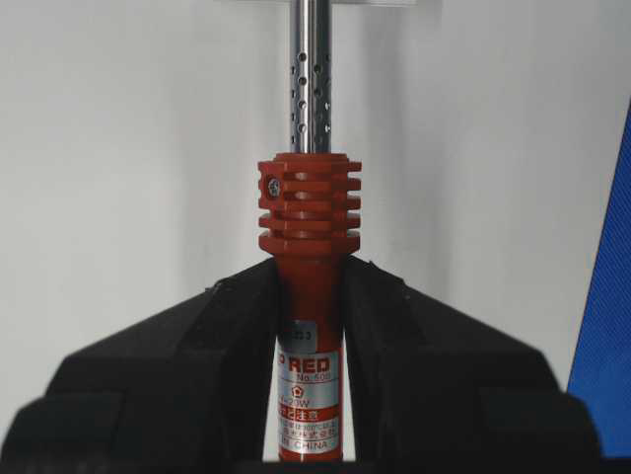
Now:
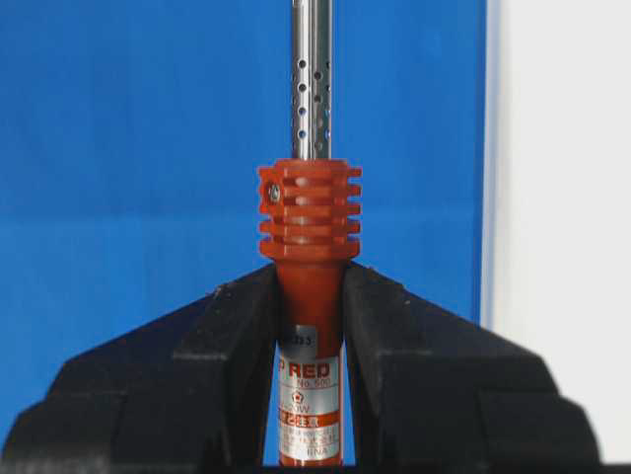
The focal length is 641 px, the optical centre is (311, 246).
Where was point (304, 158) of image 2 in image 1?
moved
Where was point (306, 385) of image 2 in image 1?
moved
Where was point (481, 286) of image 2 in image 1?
out of view
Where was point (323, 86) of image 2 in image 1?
moved
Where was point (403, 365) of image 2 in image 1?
on the gripper
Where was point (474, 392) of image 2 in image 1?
on the gripper
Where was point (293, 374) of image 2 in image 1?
moved
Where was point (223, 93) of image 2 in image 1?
out of view
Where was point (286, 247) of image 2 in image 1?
moved
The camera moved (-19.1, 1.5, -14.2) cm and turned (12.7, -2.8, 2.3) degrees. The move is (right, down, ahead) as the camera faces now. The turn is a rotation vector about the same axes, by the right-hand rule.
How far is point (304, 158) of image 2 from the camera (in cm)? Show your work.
In image 1: it moved, so can't triangulate
Depth by eye ≈ 15.2 cm
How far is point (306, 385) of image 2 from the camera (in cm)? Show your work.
In image 1: it moved, so can't triangulate
Depth by eye ≈ 15.0 cm
